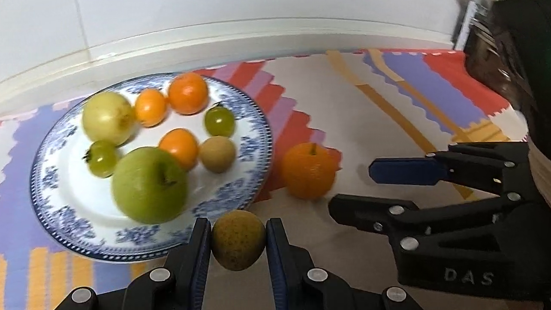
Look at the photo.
<question>How far away does the blue-patterned plate sit from the point where this was shot? I need it in inches. Just the number.</question>
<answer>8</answer>
<question>The small brownish-yellow fruit — depth? I need it in inches. Just the number.</question>
<answer>4</answer>
<question>Between the green apple and the large orange, which is at greater depth?</question>
<answer>large orange</answer>
